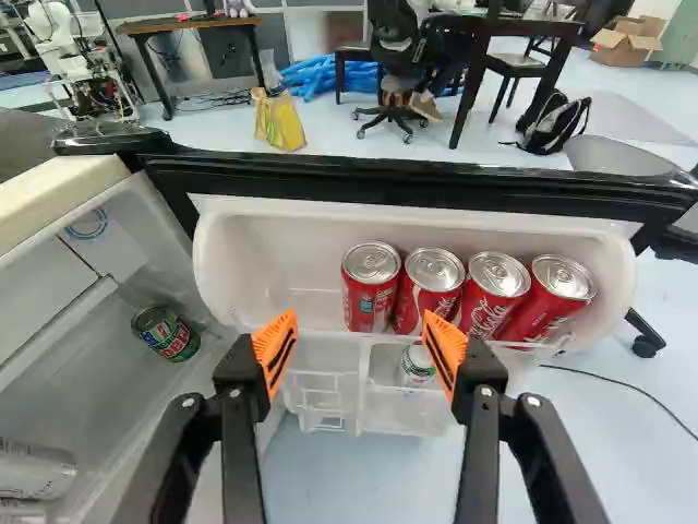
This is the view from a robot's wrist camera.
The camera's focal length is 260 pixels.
Which has the larger distance to the camera, the white plastic door shelf seen at [262, 255] or pixel [548, 47]? Return JSON.
=> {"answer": "pixel [548, 47]"}
Which has the larger distance to the camera, pixel [353, 88] or pixel [166, 333]? Return JSON.
=> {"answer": "pixel [353, 88]"}
Which has the larger distance to the camera, pixel [443, 24] or pixel [534, 466]? Return JSON.
=> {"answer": "pixel [443, 24]"}
Which has the larger distance to the camera, pixel [452, 38] or pixel [532, 68]? Return JSON.
=> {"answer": "pixel [532, 68]"}
